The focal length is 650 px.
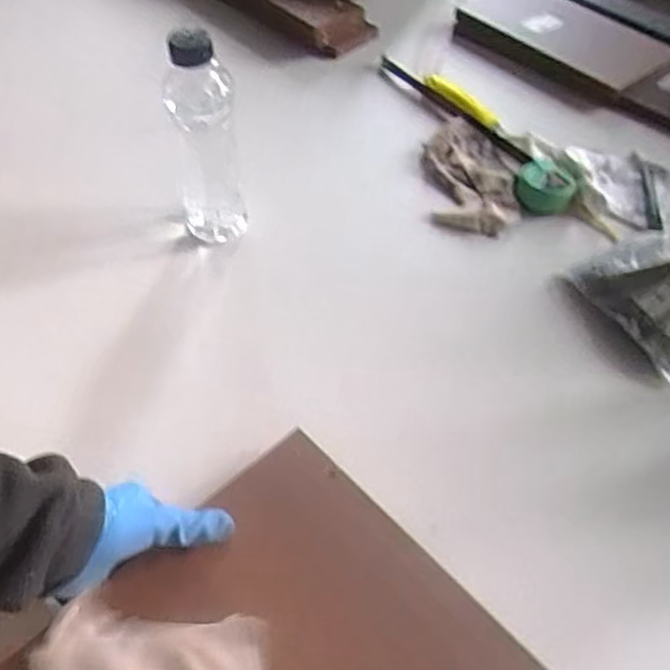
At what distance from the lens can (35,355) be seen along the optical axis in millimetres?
669

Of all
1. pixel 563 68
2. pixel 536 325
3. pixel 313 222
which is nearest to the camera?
pixel 536 325

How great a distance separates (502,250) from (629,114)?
447 millimetres

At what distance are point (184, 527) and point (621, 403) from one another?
428 mm

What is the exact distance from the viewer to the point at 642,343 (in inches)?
25.72

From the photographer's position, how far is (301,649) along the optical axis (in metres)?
0.444

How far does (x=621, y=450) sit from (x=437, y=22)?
843 mm

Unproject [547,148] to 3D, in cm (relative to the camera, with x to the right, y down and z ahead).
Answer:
(28.3, -24.9, 86.7)

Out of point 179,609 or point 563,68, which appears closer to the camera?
point 179,609

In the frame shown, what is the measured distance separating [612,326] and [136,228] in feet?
1.785

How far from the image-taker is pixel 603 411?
0.633 metres

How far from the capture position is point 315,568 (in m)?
0.482

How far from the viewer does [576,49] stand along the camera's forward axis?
1.122 metres

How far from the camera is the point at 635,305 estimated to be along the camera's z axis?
2.189ft

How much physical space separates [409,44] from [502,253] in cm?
49.5

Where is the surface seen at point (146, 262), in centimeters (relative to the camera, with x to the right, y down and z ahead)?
(-21.1, -8.1, 72.9)

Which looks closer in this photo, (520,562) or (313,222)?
(520,562)

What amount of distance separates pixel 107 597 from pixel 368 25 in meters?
0.946

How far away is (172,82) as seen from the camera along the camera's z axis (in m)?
0.594

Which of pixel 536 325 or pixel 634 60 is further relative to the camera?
pixel 634 60

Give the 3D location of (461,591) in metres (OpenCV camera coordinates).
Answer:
(0.092, 0.186, 0.472)

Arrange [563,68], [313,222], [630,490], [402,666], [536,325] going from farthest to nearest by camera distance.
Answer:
1. [563,68]
2. [313,222]
3. [536,325]
4. [630,490]
5. [402,666]

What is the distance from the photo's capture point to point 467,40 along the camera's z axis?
1.127 m
